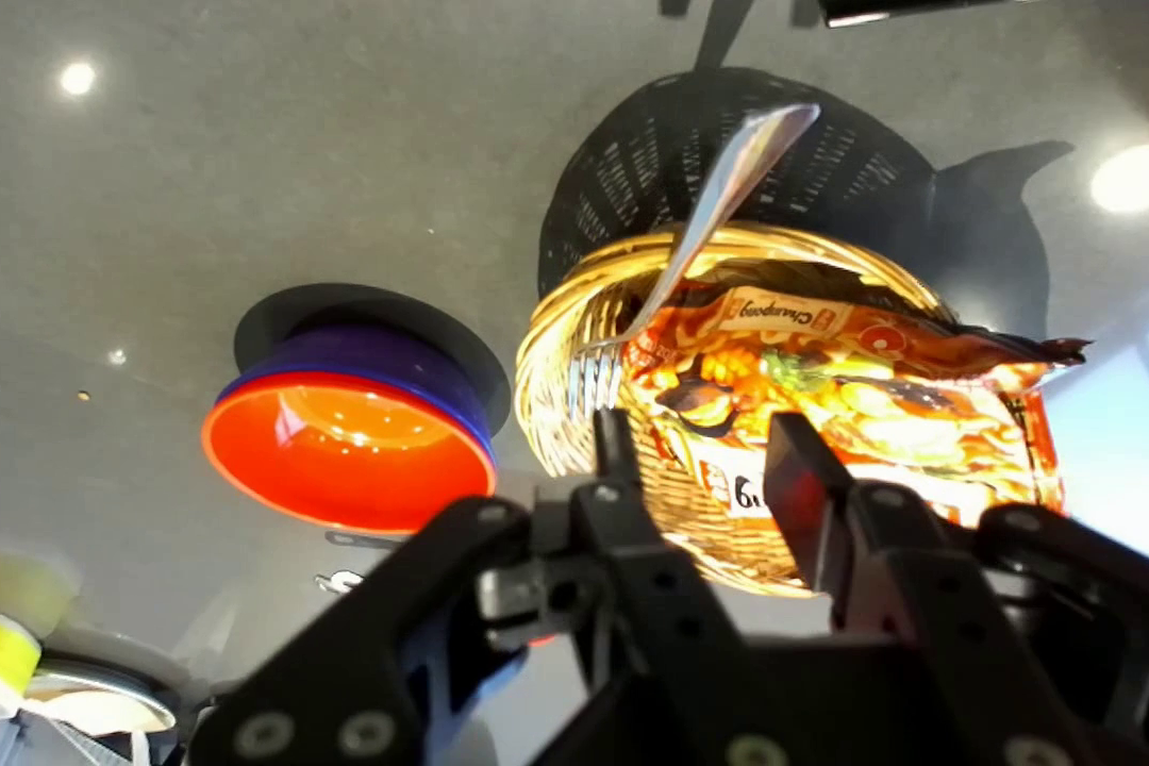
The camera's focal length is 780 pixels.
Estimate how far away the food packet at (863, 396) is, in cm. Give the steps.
Physical size ≈ 13.9 cm
Edges: (635, 396), (1039, 396)
Size in pixels = 1039 - 635 = 404 px
Distance = focal length × physical size / size in pixels = 780 × 13.9 / 404 = 26.8 cm
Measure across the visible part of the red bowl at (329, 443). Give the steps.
Physical size ≈ 14.1 cm
Edges: (202, 429), (495, 475)
Size in pixels = √((495 - 202)² + (475 - 429)²) = 297 px
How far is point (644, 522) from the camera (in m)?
0.119
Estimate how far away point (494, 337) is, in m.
0.380
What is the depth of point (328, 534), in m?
0.558
